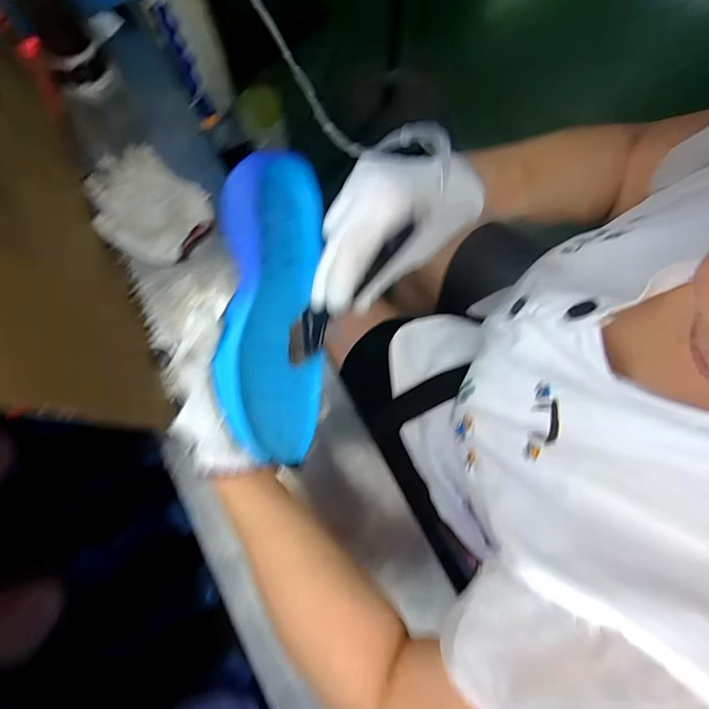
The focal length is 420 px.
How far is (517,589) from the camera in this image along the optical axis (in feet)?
0.632

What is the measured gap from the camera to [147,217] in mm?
613

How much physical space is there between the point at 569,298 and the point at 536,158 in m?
0.143

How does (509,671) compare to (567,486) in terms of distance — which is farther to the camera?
(567,486)

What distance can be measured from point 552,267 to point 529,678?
259mm

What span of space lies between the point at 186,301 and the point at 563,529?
54.6 centimetres

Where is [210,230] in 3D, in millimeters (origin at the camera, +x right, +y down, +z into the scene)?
(-216, -187, 623)

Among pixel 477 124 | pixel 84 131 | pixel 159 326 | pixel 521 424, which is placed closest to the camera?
pixel 521 424

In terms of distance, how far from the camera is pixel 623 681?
151 millimetres

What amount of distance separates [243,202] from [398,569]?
1.537ft

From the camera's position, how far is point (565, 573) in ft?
0.603

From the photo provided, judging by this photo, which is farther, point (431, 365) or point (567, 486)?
point (431, 365)

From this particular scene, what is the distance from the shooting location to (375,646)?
28.0 centimetres

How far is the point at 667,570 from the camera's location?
16.4cm

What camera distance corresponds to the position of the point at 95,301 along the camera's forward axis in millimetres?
550

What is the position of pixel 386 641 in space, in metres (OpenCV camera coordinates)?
(0.022, 0.196, 0.284)

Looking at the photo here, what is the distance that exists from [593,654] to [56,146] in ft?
2.619

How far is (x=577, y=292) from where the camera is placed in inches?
10.39

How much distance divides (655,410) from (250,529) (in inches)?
9.93

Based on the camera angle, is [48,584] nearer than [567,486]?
No

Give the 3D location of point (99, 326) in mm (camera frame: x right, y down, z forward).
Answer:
(-323, -35, 527)

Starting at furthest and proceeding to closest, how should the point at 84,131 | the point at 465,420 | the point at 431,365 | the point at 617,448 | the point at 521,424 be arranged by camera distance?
1. the point at 84,131
2. the point at 431,365
3. the point at 465,420
4. the point at 521,424
5. the point at 617,448

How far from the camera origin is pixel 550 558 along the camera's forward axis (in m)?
0.192
